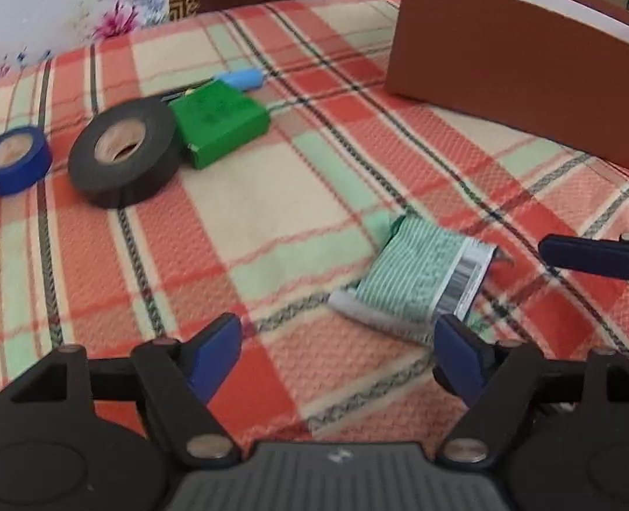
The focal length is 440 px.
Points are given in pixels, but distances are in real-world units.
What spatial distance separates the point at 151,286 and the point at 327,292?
0.087 m

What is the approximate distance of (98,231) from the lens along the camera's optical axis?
22.2 centimetres

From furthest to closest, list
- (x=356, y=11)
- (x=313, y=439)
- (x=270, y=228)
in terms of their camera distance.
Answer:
(x=356, y=11)
(x=270, y=228)
(x=313, y=439)

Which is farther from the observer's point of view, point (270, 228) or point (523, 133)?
point (523, 133)

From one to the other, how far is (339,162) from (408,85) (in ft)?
0.349

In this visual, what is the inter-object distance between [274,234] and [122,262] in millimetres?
82

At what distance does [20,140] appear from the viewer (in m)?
0.245

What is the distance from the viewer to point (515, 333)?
19.4cm

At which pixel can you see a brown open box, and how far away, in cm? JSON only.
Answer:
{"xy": [548, 61], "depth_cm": 26.0}

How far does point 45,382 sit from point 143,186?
0.555 feet

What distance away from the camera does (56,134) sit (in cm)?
27.6

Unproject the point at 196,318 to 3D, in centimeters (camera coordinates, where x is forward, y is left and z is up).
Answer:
(19.4, 5.4, -2.9)

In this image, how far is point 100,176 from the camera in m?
0.226

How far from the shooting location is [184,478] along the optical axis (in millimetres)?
57

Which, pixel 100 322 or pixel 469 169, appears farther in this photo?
pixel 469 169

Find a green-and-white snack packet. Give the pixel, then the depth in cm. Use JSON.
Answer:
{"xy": [417, 280], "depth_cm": 18.5}

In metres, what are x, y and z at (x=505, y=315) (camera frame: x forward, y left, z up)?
(0.201, -0.095, -0.031)

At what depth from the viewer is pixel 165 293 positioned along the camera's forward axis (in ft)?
0.660

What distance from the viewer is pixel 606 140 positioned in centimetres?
28.8

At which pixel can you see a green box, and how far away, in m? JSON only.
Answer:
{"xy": [222, 126], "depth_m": 0.264}
